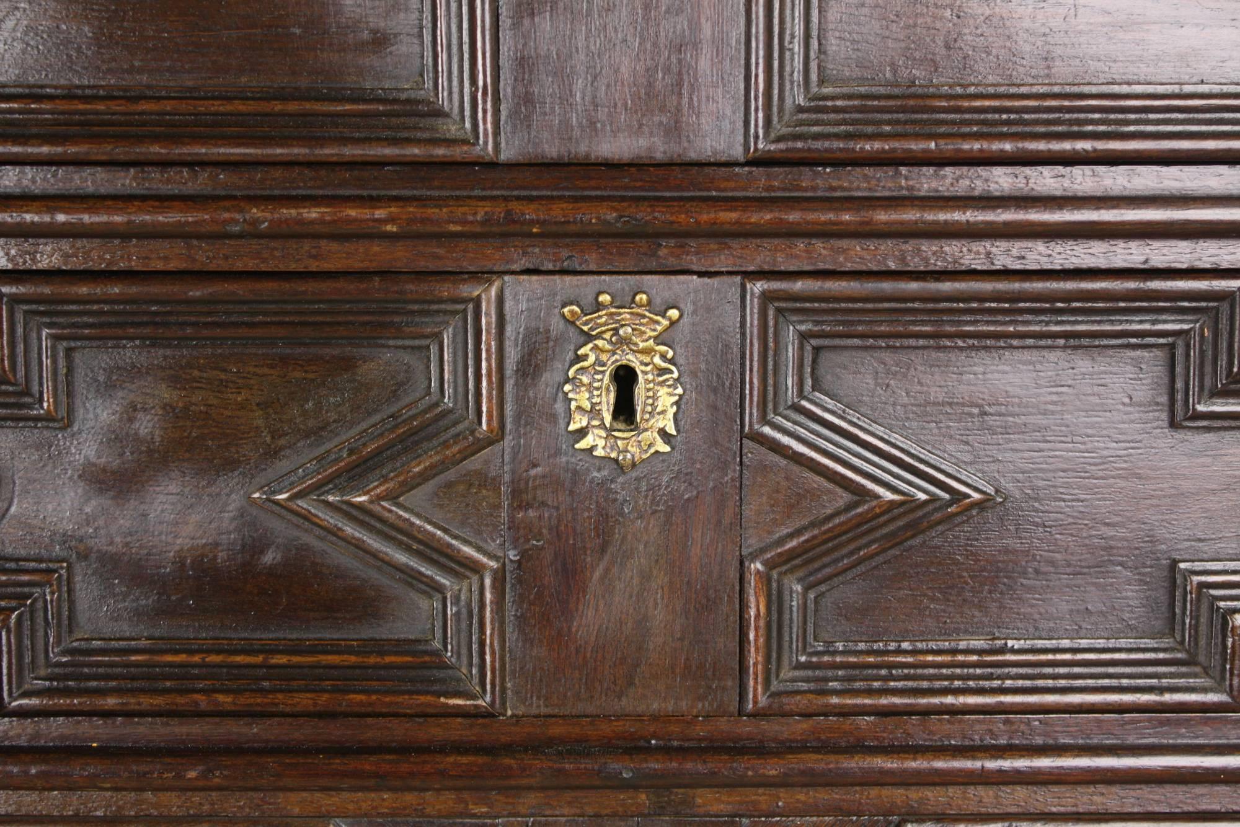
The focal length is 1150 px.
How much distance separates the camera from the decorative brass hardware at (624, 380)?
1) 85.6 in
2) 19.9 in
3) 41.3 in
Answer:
2)
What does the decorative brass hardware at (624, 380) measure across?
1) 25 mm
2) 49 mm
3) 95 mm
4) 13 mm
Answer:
2)
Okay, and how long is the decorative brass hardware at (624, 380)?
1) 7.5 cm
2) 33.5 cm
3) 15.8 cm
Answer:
1)
